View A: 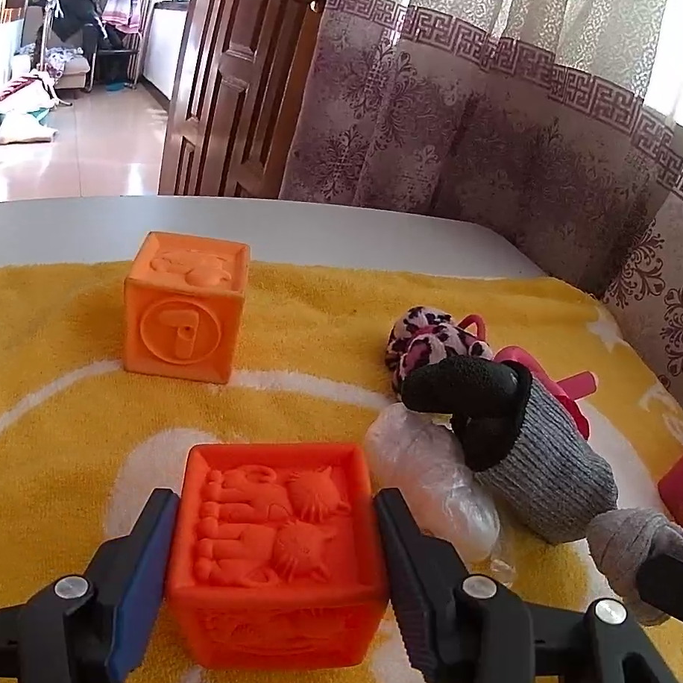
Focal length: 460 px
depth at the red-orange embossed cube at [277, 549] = 103 millimeters.
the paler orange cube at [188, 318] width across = 54 millimeters.
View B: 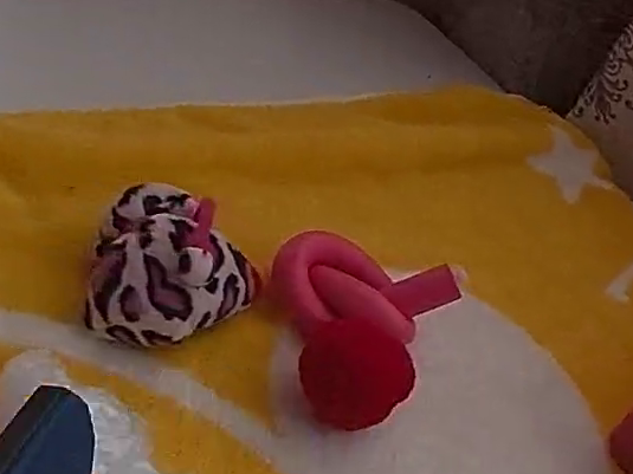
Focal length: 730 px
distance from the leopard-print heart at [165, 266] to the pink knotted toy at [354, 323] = 67 millimeters.
